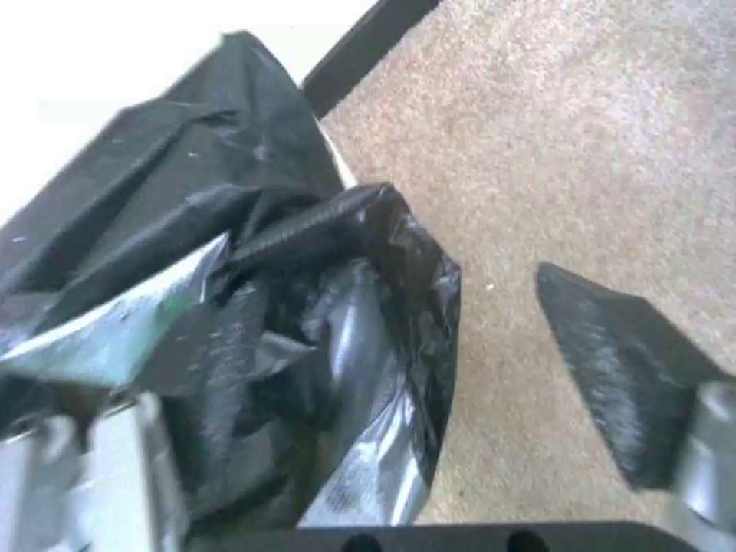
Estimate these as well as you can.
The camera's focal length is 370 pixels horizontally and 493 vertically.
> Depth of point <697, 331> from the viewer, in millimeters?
Depth: 298 mm.
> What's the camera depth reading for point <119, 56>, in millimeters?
393 mm.
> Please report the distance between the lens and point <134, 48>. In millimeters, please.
That's 393 mm.
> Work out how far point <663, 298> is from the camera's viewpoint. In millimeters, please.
The camera is 311 mm from point <663, 298>.
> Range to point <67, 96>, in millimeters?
392 mm.
